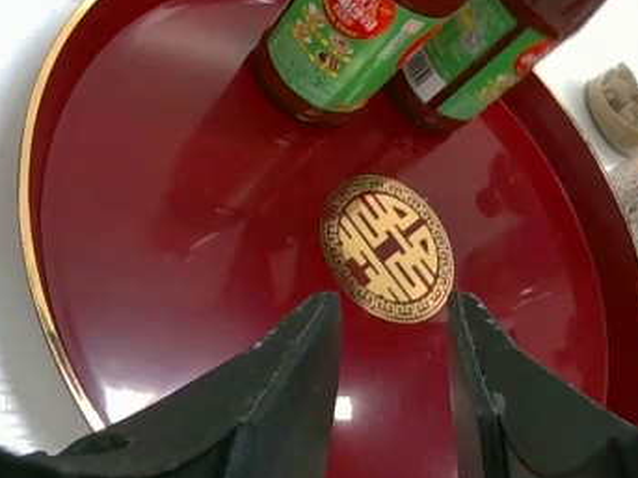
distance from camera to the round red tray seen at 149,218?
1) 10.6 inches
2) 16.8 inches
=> 1
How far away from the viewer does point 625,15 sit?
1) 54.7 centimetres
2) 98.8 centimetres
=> 1
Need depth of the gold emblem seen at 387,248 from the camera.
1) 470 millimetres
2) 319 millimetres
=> 2
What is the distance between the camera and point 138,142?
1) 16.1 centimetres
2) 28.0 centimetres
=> 2
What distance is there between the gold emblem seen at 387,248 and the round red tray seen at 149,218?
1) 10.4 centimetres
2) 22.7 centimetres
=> 1
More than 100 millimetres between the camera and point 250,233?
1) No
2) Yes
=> 2
